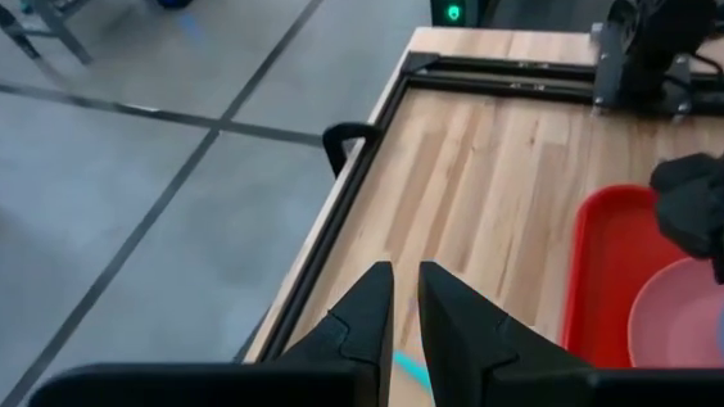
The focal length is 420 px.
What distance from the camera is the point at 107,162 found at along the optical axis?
7.573 feet

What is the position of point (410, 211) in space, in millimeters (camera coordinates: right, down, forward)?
(69, 11, 597)

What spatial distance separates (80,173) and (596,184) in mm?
2552

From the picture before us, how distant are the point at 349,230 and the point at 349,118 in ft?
5.217

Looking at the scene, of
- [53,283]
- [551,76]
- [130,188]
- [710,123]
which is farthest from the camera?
[130,188]

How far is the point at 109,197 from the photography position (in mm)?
2133

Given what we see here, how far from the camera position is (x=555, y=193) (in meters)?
0.563

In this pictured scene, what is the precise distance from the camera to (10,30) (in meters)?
3.167

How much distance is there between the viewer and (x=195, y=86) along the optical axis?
258.2 centimetres

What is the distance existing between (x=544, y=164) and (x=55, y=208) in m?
2.428

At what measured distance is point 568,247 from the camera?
0.512 meters

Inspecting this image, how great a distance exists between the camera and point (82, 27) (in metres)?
3.454

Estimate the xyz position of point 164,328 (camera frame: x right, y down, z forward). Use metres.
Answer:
(-0.760, 0.481, 1.603)

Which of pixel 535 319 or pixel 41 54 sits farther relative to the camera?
pixel 41 54

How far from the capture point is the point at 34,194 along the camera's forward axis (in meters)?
2.281

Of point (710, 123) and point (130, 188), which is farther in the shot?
point (130, 188)

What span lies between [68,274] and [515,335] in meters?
2.280

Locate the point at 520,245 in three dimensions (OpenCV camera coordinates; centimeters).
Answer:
(20.4, 5.5, 52.7)

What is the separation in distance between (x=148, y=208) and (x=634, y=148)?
202.6 cm

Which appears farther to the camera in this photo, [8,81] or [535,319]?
[8,81]

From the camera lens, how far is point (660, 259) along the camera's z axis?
1.557 ft

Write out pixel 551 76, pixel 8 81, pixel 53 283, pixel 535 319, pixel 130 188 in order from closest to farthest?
1. pixel 535 319
2. pixel 551 76
3. pixel 53 283
4. pixel 130 188
5. pixel 8 81

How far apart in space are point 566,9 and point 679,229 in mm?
2422
